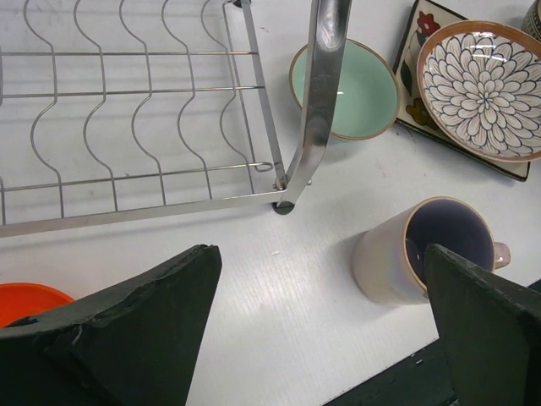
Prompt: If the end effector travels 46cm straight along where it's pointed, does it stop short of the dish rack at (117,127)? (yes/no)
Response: no

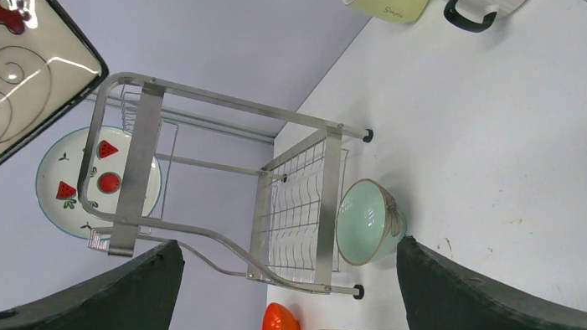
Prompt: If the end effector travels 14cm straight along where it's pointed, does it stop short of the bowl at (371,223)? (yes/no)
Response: yes

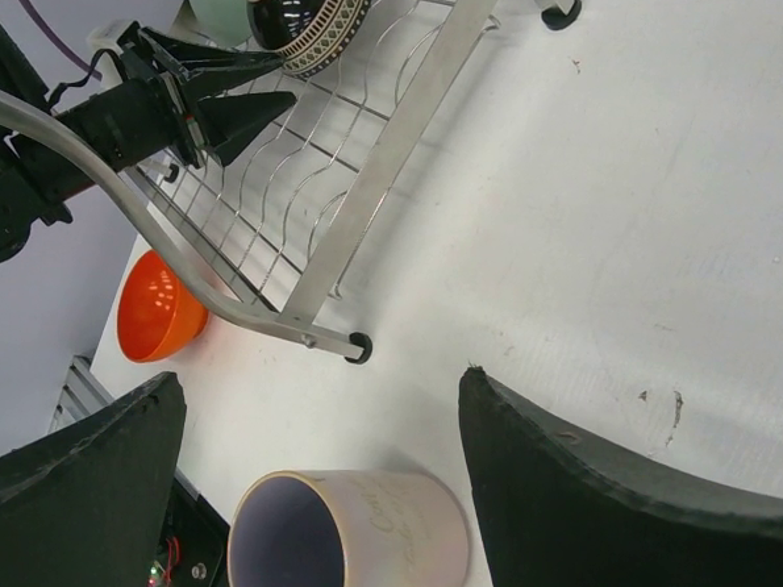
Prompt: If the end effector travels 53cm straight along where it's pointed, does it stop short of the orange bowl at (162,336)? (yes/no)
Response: no

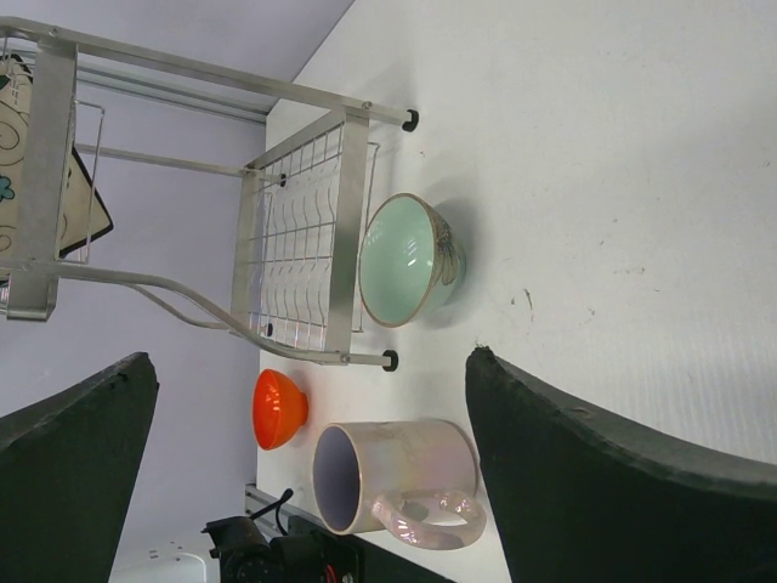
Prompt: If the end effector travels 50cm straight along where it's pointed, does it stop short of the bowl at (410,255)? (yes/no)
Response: no

